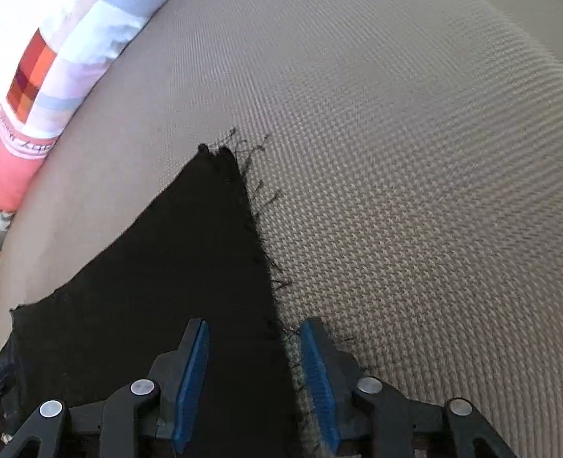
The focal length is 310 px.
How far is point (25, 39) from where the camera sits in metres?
0.329

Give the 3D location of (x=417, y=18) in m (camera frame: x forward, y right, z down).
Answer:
(0.124, 0.072, -0.109)

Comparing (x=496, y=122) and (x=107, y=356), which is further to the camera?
(x=107, y=356)

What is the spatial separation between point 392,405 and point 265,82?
0.561 feet

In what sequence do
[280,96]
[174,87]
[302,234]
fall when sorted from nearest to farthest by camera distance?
[302,234]
[280,96]
[174,87]

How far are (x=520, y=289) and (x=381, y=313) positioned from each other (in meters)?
0.052

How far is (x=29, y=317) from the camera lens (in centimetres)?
32.1

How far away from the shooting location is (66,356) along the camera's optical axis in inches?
9.20

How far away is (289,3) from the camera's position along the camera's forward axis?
0.183m

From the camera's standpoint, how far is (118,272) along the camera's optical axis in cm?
19.9

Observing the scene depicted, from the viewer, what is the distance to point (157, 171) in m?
0.214

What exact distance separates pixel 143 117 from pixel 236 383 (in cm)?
24.3

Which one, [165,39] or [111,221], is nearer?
[111,221]

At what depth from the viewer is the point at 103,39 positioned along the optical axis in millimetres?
335

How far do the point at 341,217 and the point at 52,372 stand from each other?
0.340 meters

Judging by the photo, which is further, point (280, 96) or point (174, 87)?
point (174, 87)

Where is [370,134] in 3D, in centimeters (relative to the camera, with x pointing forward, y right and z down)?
(12.6, 3.8, -4.0)

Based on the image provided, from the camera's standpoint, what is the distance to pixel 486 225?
9.2 cm

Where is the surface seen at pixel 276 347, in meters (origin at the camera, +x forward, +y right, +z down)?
(0.122, -0.001, 0.048)

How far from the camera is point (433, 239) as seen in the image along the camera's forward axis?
0.102 m

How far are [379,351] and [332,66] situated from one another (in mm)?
135

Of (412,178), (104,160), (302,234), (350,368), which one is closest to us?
(350,368)

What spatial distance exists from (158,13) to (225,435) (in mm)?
481
